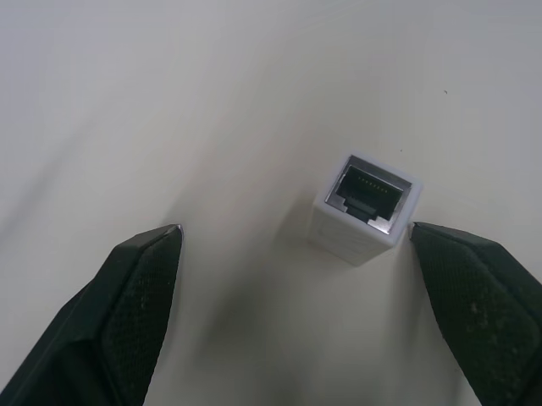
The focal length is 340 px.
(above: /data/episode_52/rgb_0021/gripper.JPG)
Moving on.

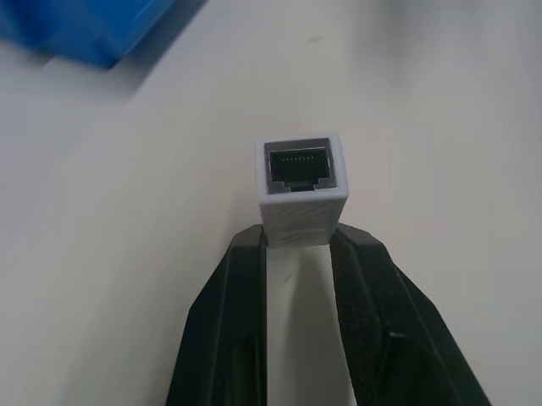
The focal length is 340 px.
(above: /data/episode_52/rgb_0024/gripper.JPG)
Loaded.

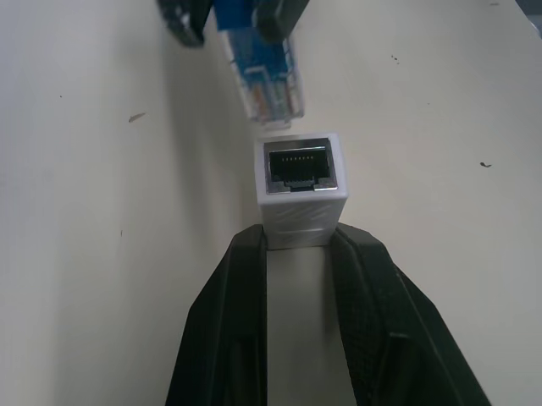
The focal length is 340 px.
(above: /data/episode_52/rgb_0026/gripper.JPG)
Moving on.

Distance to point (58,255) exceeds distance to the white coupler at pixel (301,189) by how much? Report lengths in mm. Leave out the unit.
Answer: 25
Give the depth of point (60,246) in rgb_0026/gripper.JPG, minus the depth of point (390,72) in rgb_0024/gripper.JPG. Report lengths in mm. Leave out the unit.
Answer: -63
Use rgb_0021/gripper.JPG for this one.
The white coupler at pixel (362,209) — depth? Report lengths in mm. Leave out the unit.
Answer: 84
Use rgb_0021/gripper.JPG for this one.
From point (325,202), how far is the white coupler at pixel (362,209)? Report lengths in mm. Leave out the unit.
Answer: 10
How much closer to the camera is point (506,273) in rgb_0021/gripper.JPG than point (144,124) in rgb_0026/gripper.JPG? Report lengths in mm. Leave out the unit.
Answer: 57
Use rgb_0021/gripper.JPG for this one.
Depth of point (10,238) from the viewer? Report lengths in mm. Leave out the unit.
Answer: 110
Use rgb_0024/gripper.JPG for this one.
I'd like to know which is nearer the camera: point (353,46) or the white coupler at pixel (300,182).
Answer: white coupler at pixel (300,182)
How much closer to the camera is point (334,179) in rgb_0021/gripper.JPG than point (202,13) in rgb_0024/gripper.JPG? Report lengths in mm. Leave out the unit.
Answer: 97
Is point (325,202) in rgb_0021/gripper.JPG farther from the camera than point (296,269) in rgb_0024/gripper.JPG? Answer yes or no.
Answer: No
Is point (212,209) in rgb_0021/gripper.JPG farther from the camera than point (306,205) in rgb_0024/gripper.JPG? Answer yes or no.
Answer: Yes
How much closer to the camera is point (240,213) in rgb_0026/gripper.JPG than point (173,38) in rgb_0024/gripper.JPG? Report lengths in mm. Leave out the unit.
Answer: 64
